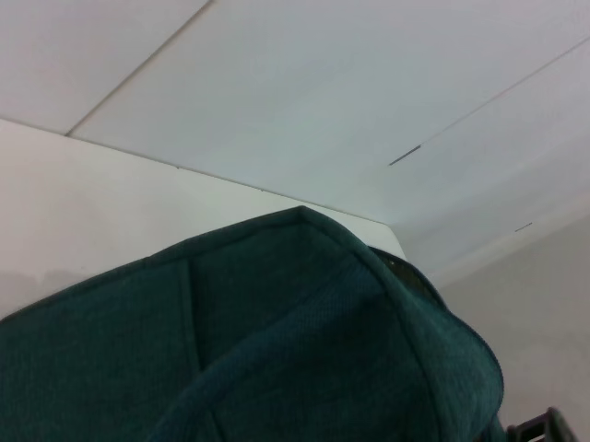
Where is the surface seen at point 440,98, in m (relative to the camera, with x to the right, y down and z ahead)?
(0.153, -0.127, 0.573)

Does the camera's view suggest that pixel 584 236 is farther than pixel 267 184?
Yes

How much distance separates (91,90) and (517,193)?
0.869 m

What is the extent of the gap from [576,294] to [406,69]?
138.2 cm

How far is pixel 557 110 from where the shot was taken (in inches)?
28.44

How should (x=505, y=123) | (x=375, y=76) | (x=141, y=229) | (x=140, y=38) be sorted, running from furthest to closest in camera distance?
(x=505, y=123) > (x=375, y=76) > (x=141, y=229) > (x=140, y=38)

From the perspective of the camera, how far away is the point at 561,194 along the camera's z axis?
1183 millimetres

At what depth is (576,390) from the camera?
162.3 centimetres

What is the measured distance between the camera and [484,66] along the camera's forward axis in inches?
21.48

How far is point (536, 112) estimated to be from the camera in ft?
2.314

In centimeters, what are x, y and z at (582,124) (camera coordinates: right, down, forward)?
(41.9, -14.2, 81.3)

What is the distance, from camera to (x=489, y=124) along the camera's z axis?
68.7cm

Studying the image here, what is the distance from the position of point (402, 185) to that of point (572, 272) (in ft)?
3.610

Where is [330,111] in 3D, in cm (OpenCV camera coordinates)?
(3.8, -10.3, 51.5)

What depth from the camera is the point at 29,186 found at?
359 millimetres

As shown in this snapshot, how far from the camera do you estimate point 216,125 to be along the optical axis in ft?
1.533

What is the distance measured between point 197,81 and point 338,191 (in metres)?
0.331

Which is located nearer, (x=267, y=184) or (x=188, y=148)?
(x=188, y=148)

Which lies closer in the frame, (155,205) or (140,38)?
(140,38)

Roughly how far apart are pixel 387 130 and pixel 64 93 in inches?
13.25

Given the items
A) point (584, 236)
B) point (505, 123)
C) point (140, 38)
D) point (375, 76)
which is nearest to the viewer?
point (140, 38)

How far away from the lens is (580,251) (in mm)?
1622

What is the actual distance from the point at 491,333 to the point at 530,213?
2.018 feet
